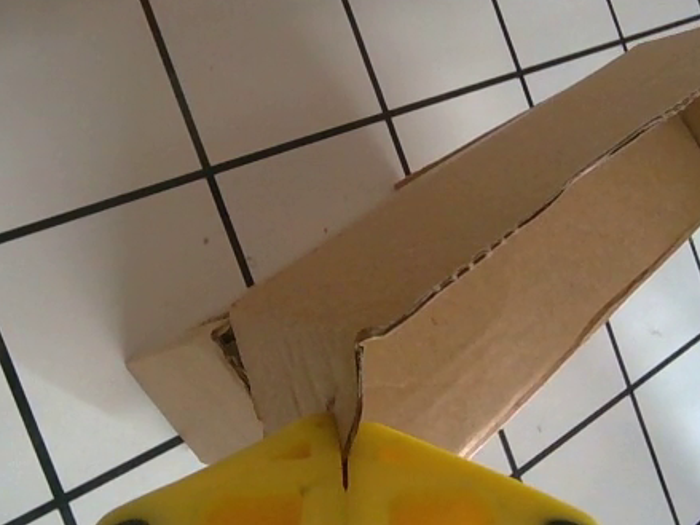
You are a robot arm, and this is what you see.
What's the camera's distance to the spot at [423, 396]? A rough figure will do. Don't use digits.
One hundred thirty millimetres.
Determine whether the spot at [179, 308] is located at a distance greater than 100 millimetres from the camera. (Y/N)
Y.
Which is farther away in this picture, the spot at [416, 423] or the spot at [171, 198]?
The spot at [171, 198].
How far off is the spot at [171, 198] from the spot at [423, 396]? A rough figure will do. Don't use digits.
One hundred seventy-one millimetres.
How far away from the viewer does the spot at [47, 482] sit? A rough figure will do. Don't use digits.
Two hundred thirty-six millimetres.
